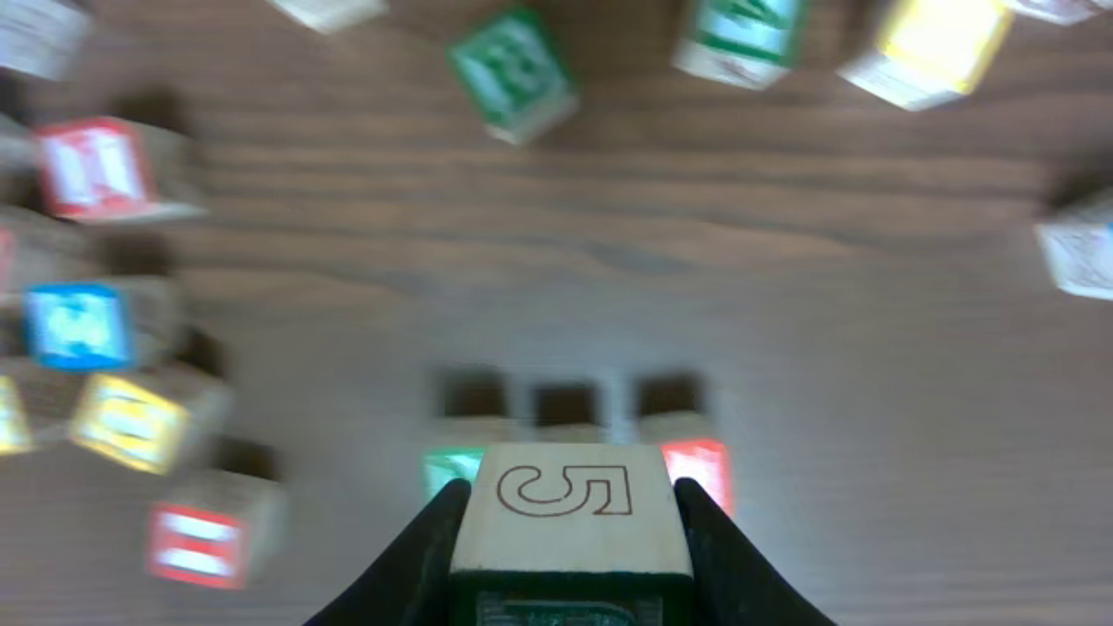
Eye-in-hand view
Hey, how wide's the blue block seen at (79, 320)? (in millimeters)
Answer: 34
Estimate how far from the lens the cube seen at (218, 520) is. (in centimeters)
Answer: 20.9
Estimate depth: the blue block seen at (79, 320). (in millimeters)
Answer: 197
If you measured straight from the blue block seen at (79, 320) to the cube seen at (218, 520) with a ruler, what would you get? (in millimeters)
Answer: 87
